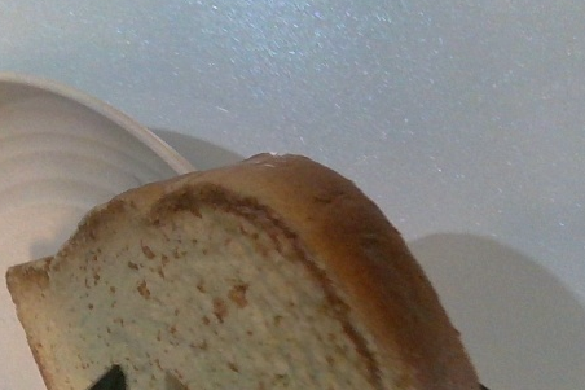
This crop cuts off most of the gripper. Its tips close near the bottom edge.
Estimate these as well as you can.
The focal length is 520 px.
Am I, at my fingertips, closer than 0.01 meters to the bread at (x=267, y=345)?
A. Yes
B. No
B
